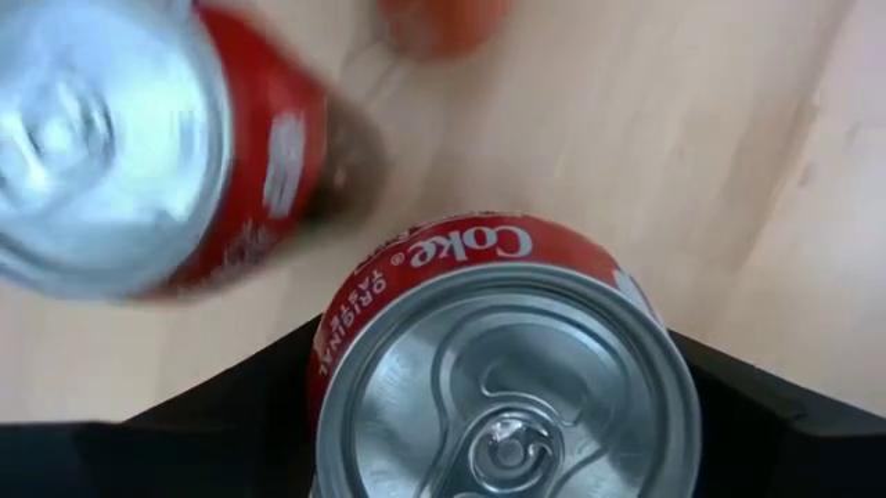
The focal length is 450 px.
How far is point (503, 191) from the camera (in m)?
0.189
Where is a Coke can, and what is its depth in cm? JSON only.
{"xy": [501, 363], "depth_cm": 7.0}
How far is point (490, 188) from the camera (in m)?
0.189
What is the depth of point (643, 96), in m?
0.182
